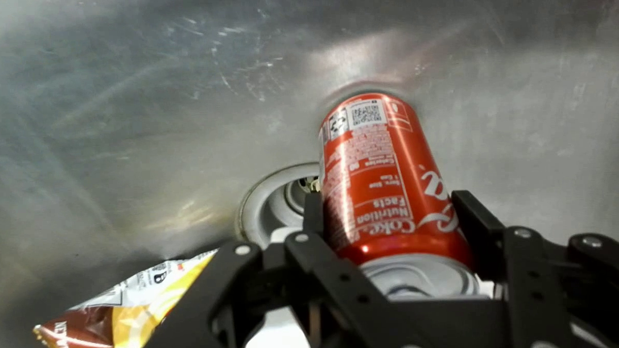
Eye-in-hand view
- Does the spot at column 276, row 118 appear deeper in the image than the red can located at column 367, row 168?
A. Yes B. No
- A
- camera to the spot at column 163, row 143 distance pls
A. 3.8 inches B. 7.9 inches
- B
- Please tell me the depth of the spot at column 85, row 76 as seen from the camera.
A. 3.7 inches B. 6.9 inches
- B
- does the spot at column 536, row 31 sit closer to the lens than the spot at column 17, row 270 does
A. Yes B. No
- A
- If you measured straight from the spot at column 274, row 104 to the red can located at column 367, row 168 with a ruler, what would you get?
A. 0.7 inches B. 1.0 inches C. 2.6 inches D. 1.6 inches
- C
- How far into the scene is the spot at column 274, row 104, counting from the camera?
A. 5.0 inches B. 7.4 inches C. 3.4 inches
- B
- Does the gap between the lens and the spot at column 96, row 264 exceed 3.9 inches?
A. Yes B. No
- A
